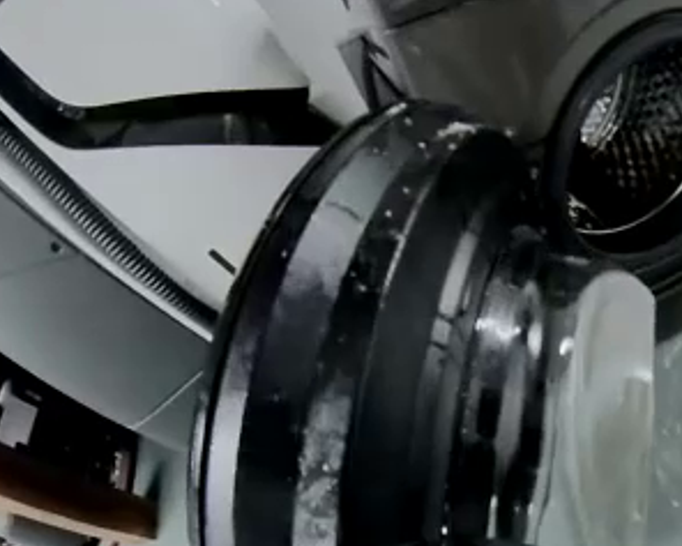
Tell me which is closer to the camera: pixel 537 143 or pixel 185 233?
pixel 537 143

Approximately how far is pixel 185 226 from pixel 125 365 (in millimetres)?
266

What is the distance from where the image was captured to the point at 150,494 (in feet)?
3.76

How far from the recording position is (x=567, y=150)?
33.9 centimetres

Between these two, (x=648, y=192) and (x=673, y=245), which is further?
(x=648, y=192)

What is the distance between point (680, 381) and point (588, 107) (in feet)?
2.04

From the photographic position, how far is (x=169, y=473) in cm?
115.1

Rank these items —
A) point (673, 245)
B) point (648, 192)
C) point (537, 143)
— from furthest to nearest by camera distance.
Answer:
point (648, 192) > point (673, 245) > point (537, 143)

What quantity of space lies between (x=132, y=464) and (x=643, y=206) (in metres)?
1.93

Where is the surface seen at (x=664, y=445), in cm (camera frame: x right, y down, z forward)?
(61.8, 30.5, 42.2)

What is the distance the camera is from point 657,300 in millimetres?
498

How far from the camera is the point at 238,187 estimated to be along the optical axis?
475 millimetres

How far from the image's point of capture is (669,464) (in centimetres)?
39.5

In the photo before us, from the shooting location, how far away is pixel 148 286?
0.49 meters

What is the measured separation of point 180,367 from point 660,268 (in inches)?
33.13

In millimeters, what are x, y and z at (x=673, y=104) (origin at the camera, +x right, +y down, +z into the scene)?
(532, -341, 428)

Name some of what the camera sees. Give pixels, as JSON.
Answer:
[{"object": "door", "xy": [383, 365]}]

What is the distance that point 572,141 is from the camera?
0.33 metres
